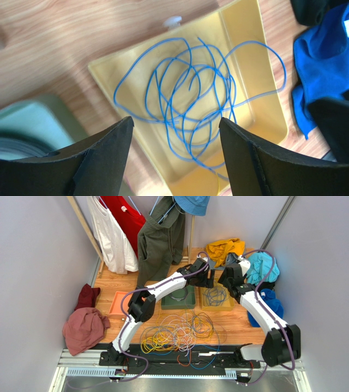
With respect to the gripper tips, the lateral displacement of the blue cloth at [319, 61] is 250 millimetres to the right.
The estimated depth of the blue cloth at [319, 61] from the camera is 307 millimetres.
